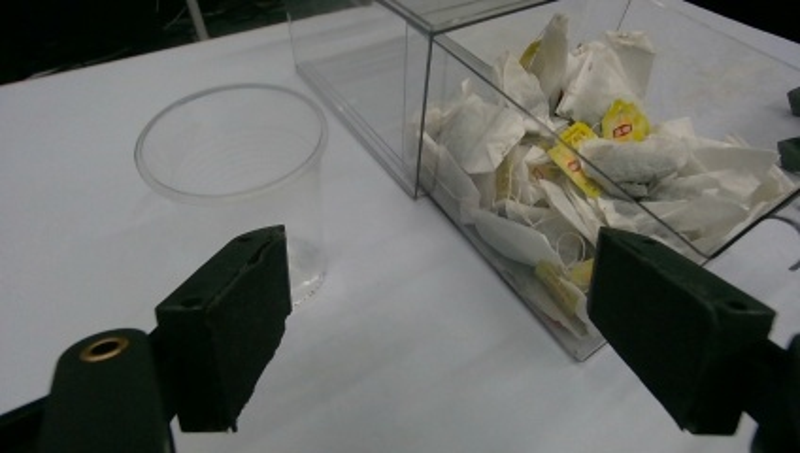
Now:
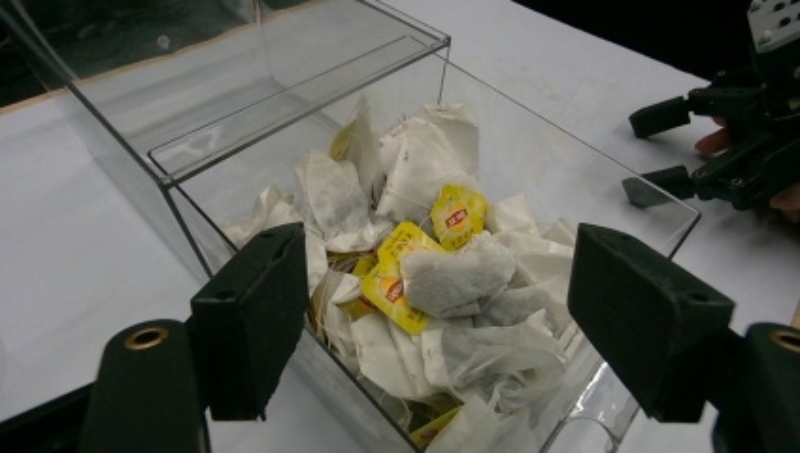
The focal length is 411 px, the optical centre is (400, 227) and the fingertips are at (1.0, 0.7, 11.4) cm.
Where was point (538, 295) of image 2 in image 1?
[708, 182]
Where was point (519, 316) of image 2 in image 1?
[689, 197]
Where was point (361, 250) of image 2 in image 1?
[543, 134]
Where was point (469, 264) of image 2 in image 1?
[647, 148]
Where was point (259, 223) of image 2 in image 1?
[456, 107]
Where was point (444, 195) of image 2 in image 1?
[616, 107]
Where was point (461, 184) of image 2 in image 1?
[630, 101]
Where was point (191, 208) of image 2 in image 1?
[445, 56]
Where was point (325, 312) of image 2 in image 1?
[518, 167]
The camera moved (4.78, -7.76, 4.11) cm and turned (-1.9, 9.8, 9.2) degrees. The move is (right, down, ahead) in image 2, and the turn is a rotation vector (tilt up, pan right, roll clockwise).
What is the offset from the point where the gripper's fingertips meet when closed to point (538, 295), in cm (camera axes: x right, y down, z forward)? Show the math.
In image 1: (708, 182)
Lens distortion: small
Without the rotation = (708, 182) rotated by (1.9, -9.8, -9.2) degrees = (601, 135)
Disparity in y = 135 − 295 = -160 px
Pixels from centre = 135 − 227 = -92 px
Depth = (focal length × move down − pixels from centre × move ahead) / disparity = (411 × (-7.76) − (-92) × 4.11) / (-160) = (-3189.36 − (-378.12)) / (-160) = -2811.24 / (-160) = 17.6 cm
Right of the camera = (x − centre x) × depth / focal length = (538 − 400) × 17.6 / 411 = 5.9 cm
Down from the camera = (y − centre y) × depth / focal length = (295 − 227) × 17.6 / 411 = 2.9 cm
Offset = (right, down, depth) − fingertips = (5.9, 2.9, 17.6) − (1.0, 0.7, 11.4) = (4.9, 2.2, 6.2) cm
Between the fingers? no
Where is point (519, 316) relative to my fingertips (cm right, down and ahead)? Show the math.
In image 1: (689, 197)
Lens distortion: small
Without the rotation = (689, 197) rotated by (1.9, -9.8, -9.2) degrees = (587, 150)
Disparity in y = 150 − 316 = -166 px
Pixels from centre = 150 − 227 = -77 px
Depth = (focal length × move down − pixels from centre × move ahead) / disparity = (411 × (-7.76) − (-77) × 4.11) / (-166) = (-3189.36 − (-316.47)) / (-166) = -2872.89 / (-166) = 17.3 cm
Right of the camera = (x − centre x) × depth / focal length = (519 − 400) × 17.3 / 411 = 5.0 cm
Down from the camera = (y − centre y) × depth / focal length = (316 − 227) × 17.3 / 411 = 3.7 cm
Offset = (right, down, depth) − fingertips = (5.0, 3.7, 17.3) − (1.0, 0.7, 11.4) = (4.0, 3.0, 5.9) cm
Between the fingers? no
